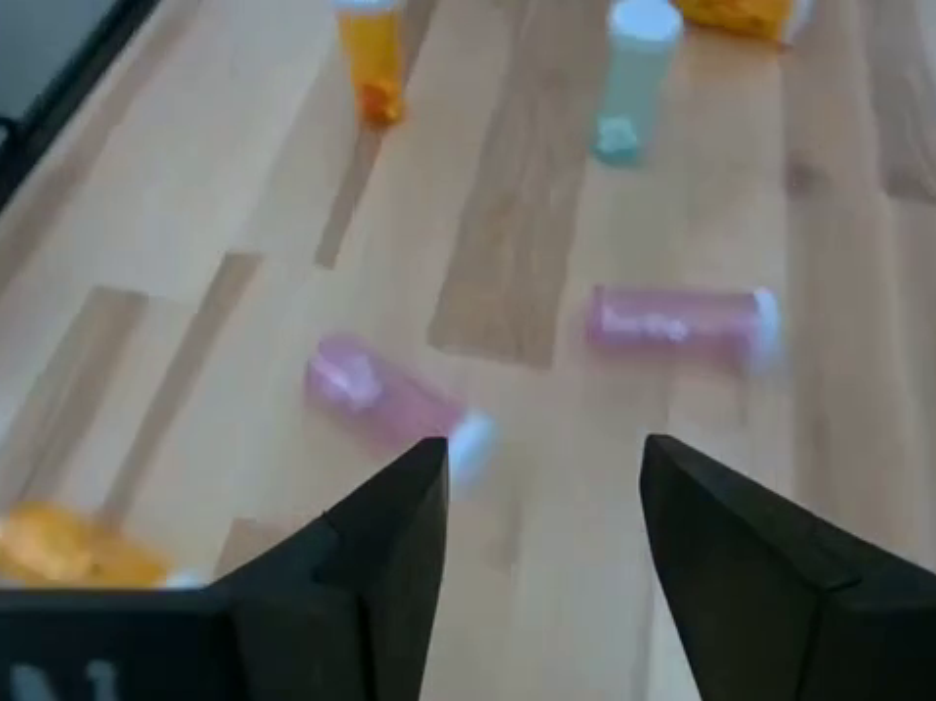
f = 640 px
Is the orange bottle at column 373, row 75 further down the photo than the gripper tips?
no
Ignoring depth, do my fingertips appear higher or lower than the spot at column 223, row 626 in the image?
higher
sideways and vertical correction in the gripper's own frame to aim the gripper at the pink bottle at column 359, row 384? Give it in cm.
5.7 cm left, then 3.3 cm down
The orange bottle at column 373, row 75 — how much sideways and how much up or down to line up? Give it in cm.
6.0 cm left, then 7.3 cm up
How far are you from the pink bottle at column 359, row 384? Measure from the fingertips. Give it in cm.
about 13.0 cm
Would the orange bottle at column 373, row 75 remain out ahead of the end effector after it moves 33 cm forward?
no
